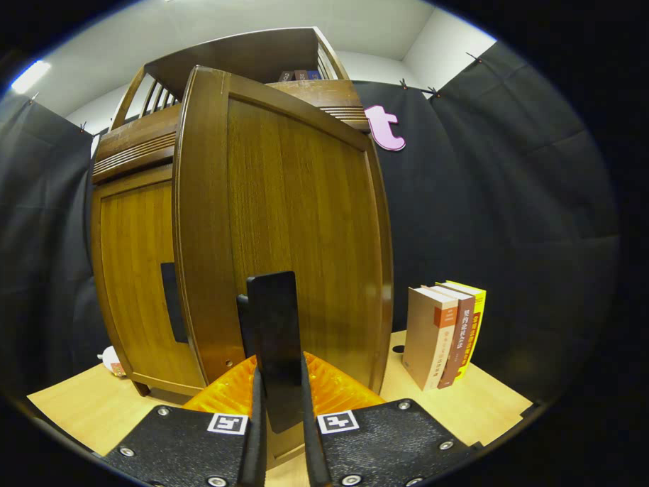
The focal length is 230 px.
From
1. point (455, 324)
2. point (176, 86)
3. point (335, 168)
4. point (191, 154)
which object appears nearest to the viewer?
point (191, 154)

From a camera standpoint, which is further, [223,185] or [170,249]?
[170,249]

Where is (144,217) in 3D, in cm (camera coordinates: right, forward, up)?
(-31.1, 30.5, 5.5)

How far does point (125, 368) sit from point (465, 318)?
30.66 inches

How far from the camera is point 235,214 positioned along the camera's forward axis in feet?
0.52

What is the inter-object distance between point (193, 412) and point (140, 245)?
0.38 m

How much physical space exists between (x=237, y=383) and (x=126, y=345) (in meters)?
0.45

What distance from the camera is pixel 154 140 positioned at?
30.0 cm

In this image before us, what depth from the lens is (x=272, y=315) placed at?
115 mm

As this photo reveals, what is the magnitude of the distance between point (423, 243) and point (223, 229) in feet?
2.99

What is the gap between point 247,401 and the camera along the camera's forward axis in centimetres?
7.6

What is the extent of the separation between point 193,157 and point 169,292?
0.836 feet

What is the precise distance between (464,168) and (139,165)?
4.215 ft

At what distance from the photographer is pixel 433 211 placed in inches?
36.37

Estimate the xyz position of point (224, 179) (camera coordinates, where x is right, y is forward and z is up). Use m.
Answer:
(-0.072, 0.150, 0.055)

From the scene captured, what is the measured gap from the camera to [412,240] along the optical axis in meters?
0.91

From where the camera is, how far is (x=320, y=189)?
24.2cm

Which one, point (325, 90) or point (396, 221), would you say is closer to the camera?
point (325, 90)

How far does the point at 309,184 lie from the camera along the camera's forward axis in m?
0.23

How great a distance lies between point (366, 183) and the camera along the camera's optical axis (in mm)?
325

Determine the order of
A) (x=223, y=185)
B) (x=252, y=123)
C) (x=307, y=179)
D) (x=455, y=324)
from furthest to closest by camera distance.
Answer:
(x=455, y=324), (x=307, y=179), (x=252, y=123), (x=223, y=185)

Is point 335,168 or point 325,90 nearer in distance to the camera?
point 335,168

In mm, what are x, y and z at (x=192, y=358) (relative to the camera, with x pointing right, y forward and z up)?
(-230, 315, -244)
